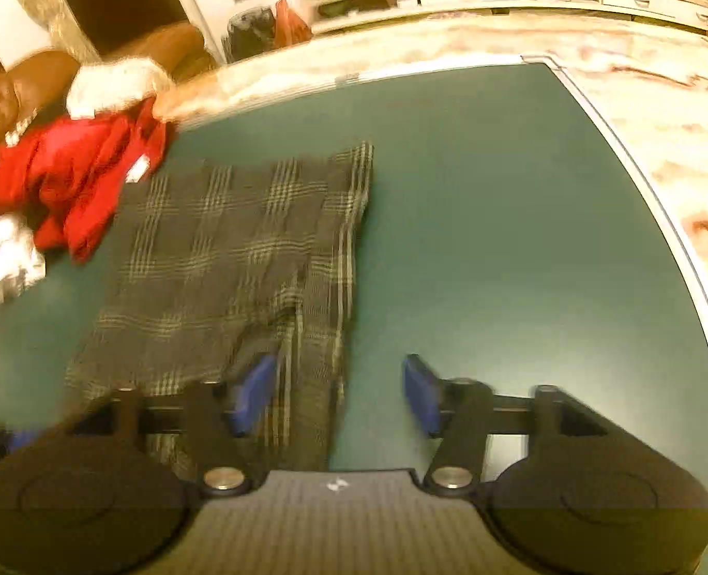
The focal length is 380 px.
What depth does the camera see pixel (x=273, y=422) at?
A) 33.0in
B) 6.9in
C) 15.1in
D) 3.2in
B)
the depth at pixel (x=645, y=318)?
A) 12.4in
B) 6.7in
B)
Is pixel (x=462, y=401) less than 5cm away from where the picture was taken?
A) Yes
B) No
B)
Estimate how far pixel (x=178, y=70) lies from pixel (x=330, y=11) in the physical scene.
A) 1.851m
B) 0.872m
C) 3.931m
B)
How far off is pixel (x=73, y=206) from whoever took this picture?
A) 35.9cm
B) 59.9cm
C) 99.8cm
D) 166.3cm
A)
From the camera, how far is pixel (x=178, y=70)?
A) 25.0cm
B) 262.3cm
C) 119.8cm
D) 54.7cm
C)
